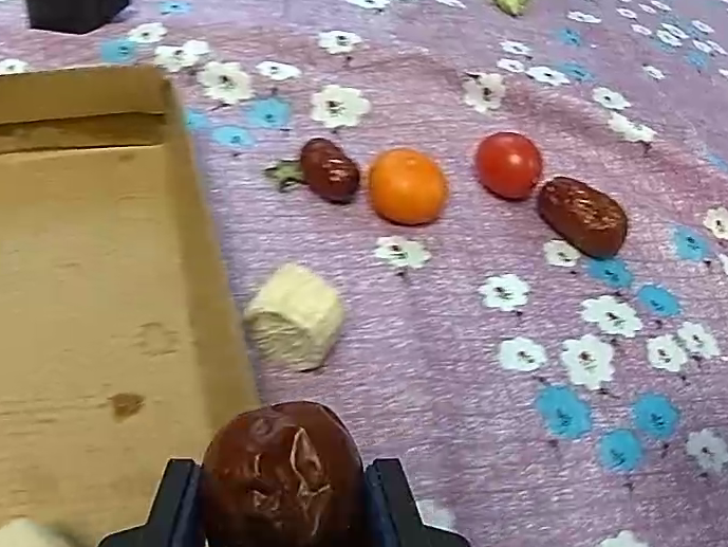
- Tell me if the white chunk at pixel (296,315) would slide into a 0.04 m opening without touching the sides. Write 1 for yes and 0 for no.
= 1
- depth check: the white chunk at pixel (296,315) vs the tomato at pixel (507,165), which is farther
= tomato
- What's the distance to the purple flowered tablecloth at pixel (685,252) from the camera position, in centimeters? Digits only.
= 26.9
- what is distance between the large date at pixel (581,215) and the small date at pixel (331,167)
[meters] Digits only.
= 0.110
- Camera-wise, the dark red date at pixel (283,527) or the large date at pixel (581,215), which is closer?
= dark red date
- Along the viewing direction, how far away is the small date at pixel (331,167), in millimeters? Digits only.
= 264
